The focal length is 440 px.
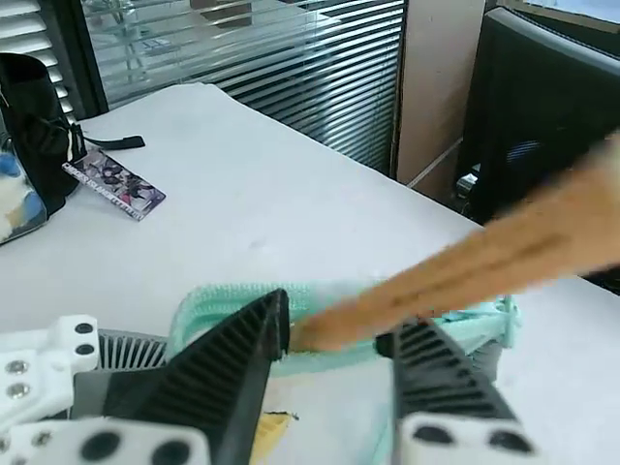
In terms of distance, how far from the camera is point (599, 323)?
0.404 metres

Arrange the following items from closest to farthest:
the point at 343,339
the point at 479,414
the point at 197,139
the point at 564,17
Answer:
the point at 479,414, the point at 343,339, the point at 197,139, the point at 564,17

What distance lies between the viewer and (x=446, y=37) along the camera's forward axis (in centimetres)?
111.3

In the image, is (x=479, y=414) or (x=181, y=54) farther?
(x=181, y=54)

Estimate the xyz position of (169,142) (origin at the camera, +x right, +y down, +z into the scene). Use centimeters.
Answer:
(-20.3, -12.2, 59.2)

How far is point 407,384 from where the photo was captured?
0.304 ft

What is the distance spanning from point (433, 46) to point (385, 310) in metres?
1.113

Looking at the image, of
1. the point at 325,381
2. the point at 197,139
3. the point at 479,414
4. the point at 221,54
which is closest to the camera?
the point at 479,414

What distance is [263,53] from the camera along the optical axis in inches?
33.85

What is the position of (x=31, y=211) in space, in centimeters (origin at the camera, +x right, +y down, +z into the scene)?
(-28.5, -2.1, 43.4)

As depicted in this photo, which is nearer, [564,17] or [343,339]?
[343,339]

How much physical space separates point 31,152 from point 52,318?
0.535 ft

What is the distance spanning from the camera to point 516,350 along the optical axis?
379mm

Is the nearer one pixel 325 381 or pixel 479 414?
pixel 479 414

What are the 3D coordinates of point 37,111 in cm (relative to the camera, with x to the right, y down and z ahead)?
(-27.5, -11.8, 42.7)

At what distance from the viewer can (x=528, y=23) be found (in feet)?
1.473

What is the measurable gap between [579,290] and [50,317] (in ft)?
1.617

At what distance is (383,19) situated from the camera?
1.058 metres

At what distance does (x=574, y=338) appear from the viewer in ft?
1.280

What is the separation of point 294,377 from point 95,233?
266 millimetres

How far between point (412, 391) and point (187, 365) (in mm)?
48

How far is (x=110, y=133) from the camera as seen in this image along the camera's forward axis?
1.973 ft

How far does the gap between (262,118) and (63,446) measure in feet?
2.033
